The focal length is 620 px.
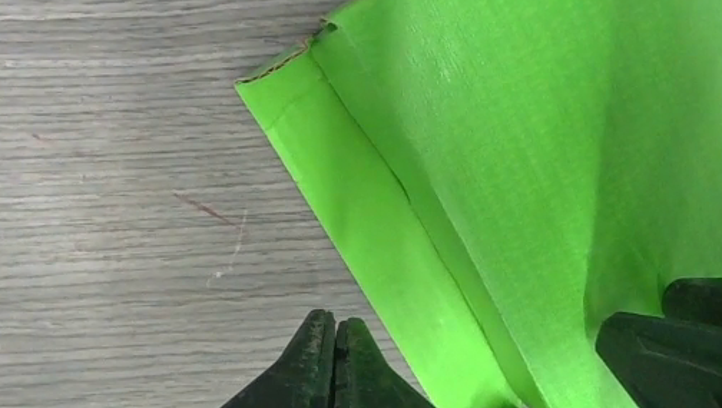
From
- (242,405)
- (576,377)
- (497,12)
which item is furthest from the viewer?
(576,377)

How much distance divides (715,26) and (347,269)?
0.102m

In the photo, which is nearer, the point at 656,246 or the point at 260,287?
the point at 656,246

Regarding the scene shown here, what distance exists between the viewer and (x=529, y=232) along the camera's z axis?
140 millimetres

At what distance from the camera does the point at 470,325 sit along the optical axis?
16.1cm

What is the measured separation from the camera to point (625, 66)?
0.443ft

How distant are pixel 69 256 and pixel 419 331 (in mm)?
94

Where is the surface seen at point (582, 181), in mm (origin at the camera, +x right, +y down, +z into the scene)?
(49, -5, 139)

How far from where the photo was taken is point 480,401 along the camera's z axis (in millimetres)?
167

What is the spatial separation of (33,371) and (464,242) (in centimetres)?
12.3

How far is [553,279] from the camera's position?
144 millimetres

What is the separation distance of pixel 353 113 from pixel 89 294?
3.36 inches

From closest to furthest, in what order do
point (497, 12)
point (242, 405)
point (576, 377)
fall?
point (242, 405) → point (497, 12) → point (576, 377)

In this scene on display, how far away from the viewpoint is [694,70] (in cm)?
13.8

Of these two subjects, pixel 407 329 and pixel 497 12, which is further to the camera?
pixel 407 329

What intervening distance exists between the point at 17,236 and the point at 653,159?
0.156m

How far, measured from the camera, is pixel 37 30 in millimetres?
145

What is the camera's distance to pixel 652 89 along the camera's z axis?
0.137m

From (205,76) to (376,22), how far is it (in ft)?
0.158

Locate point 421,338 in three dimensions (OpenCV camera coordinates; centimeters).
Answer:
(1.6, 3.6, 16.5)

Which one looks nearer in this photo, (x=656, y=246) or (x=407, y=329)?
(x=656, y=246)

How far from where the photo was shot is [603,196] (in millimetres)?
141

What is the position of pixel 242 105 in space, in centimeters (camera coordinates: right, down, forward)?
(-2.9, -2.4, 15.5)
